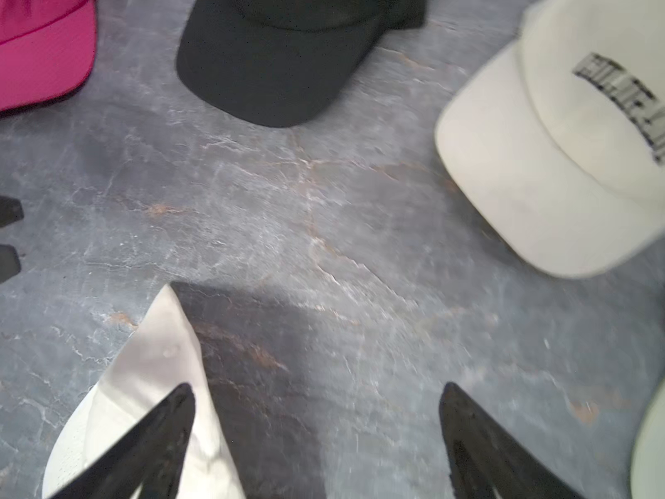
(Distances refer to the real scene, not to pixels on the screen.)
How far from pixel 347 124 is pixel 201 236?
0.169m

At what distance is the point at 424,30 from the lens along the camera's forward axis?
0.270 m

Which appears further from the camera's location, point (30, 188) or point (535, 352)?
point (30, 188)

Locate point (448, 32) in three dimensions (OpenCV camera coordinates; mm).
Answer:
(109, -192, 268)

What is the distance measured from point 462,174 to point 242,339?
8.88 inches

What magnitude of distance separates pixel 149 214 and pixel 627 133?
379mm

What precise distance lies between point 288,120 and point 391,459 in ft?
0.878

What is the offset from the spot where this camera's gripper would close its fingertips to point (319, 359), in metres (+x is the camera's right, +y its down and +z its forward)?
(-0.005, 0.036, 0.136)

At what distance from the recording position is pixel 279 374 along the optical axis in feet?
0.762

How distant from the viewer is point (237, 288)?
0.245m

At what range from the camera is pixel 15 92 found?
26.8 centimetres

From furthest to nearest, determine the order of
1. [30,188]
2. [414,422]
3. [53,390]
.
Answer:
[30,188] → [53,390] → [414,422]

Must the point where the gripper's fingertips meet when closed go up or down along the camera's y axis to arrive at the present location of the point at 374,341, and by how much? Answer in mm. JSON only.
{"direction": "down", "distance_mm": 21}

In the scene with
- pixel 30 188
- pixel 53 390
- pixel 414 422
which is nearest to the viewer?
pixel 414 422

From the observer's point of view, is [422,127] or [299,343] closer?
[299,343]

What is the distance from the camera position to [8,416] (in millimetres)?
241

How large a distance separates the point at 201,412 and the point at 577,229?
28.9cm

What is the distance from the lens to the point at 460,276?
0.235 metres

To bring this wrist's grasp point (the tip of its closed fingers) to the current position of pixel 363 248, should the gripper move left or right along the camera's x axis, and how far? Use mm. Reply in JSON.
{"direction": "right", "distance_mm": 32}

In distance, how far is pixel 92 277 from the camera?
0.841 feet

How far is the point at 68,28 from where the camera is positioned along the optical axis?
0.934 feet

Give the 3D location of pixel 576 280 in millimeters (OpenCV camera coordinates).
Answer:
(187, 22, 229)

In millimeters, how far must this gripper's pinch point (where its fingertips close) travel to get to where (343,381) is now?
143

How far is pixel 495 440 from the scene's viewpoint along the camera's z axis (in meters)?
0.073

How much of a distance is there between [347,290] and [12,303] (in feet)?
1.091

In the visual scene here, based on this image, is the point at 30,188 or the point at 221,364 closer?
the point at 221,364

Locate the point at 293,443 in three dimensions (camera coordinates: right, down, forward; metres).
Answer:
(-0.032, 0.144, 0.224)
